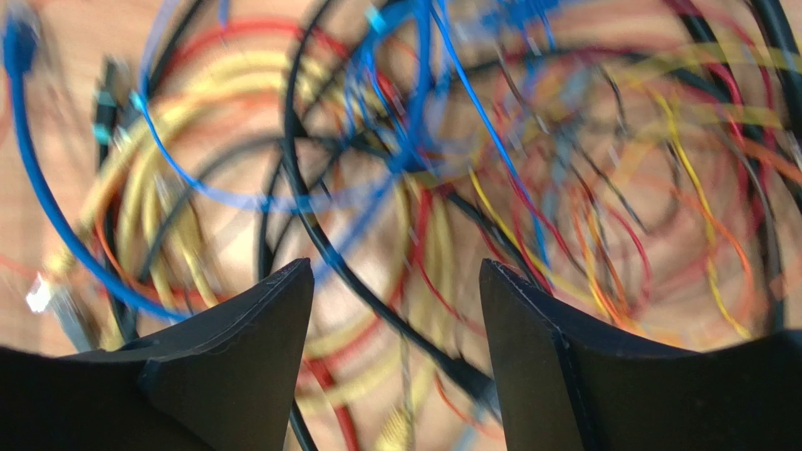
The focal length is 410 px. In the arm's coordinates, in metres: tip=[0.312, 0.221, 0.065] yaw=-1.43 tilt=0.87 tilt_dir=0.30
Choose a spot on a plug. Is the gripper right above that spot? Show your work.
Plug: pixel (20, 30)
Going straight down, the gripper lands at: (413, 257)
Error right in the image ≈ -0.218 m
Error up in the image ≈ 0.126 m
Image right, in the arm's axes = (cos(yaw), sin(yaw)) = (cos(-1.43), sin(-1.43)) = (0.140, -0.990)
Image up, in the arm's axes = (-sin(yaw), cos(yaw)) = (0.990, 0.140)
Move = error right · image right + error up · image up = -0.218 · (0.140, -0.990) + 0.126 · (0.990, 0.140) = (0.094, 0.233) m
Goal = tip + move = (0.312, 0.221) + (0.094, 0.233) = (0.406, 0.454) m
Distance to move = √(0.094² + 0.233²) = 0.251 m
Lined up (within 0.02 m)? 0.251 ≥ 0.02, so no
